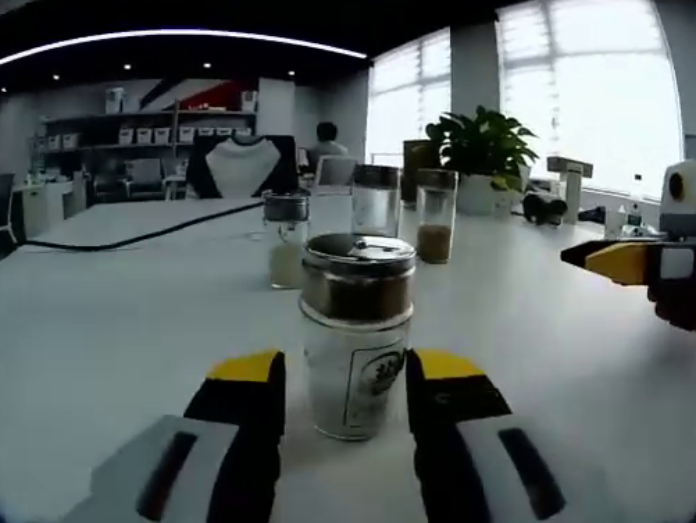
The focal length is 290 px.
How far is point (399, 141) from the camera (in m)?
3.74
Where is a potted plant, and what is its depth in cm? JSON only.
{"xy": [485, 148], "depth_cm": 86.6}
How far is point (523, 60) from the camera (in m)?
2.05
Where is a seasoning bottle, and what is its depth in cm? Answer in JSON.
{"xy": [436, 194], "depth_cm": 36.7}
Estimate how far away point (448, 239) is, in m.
0.38
